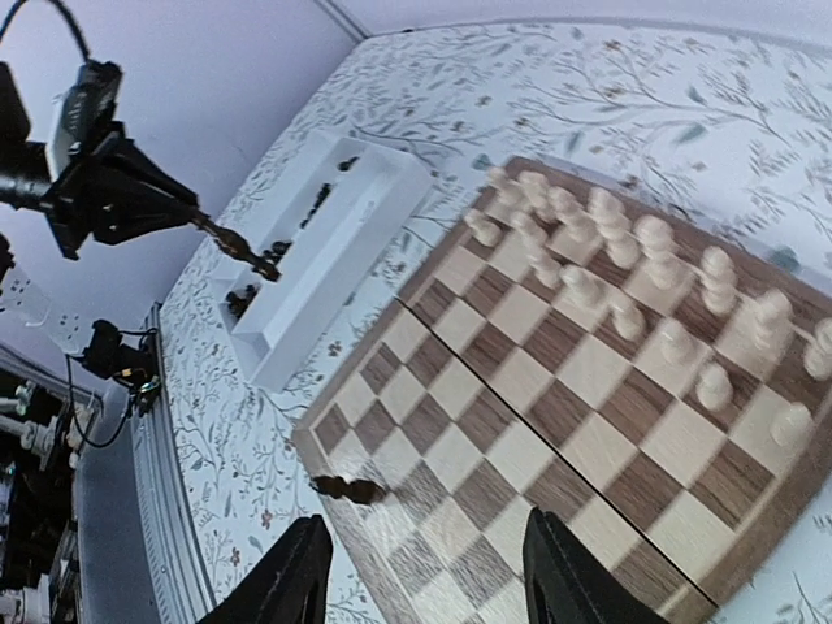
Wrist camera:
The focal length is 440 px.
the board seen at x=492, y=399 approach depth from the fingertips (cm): 13.7
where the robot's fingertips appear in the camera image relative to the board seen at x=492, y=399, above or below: below
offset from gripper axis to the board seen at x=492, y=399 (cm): right: 4.1 and down: 6.3
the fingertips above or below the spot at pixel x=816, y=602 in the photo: above
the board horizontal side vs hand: right
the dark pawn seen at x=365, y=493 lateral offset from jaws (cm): left: 3.4
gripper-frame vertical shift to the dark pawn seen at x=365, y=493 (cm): down: 12.9
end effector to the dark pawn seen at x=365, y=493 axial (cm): 12.6
